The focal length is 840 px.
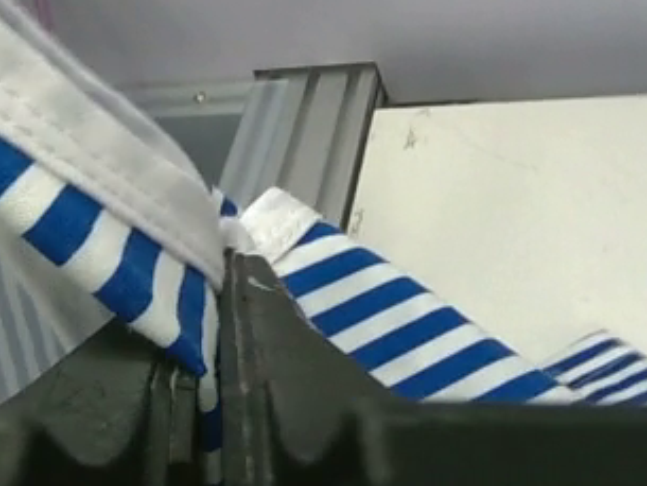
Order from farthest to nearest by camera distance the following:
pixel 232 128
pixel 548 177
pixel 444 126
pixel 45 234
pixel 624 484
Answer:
1. pixel 232 128
2. pixel 444 126
3. pixel 548 177
4. pixel 45 234
5. pixel 624 484

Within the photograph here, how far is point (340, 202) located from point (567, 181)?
0.422ft

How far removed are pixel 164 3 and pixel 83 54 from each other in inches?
3.64

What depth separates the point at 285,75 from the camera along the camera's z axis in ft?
1.968

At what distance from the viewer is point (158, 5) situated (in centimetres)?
56.3

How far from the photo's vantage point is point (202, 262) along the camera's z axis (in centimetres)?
11.4

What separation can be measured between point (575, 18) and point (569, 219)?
0.132 metres

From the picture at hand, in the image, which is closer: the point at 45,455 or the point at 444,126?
the point at 45,455

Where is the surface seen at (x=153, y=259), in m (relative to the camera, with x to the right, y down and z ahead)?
(-0.022, 0.002, 0.105)

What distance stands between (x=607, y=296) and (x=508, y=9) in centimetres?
19.0

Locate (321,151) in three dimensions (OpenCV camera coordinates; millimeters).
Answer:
(-2, -60, 544)

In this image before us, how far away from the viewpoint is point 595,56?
530mm

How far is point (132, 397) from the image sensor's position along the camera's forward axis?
3.27 inches

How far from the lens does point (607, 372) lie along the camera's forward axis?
40.4 cm

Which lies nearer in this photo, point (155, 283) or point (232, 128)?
point (155, 283)

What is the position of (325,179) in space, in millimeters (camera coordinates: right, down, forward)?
(0, -41, 528)

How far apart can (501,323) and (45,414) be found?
1.240ft

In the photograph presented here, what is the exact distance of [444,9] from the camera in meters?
0.526

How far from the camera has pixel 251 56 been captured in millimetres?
592

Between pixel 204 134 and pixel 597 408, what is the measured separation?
0.568 meters

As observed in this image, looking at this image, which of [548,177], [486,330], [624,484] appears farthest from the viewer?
[548,177]

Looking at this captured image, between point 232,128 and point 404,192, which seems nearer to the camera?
point 404,192

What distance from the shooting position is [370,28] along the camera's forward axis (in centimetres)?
55.1
